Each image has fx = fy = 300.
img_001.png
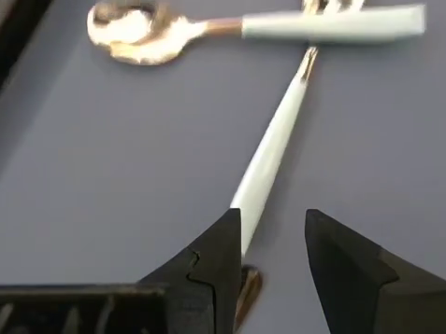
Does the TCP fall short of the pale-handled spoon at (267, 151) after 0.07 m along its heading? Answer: no
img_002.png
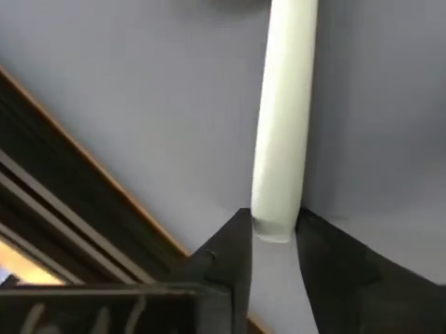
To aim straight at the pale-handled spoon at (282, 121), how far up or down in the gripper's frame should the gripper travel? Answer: 0.041 m up
